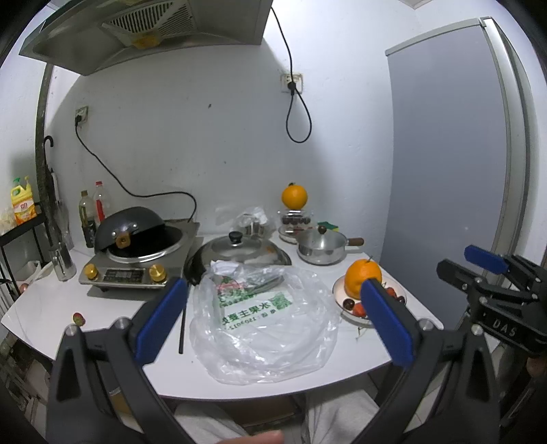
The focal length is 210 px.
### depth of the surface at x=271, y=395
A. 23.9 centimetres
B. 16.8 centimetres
A.

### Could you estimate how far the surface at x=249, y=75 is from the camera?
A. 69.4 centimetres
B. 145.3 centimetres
A.

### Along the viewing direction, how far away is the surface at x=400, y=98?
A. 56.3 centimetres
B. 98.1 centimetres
A.

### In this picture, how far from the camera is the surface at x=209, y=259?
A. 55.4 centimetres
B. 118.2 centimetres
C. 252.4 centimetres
A.

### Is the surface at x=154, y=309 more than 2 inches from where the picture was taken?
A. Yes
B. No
A.

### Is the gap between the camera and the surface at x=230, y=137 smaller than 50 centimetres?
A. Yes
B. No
B.

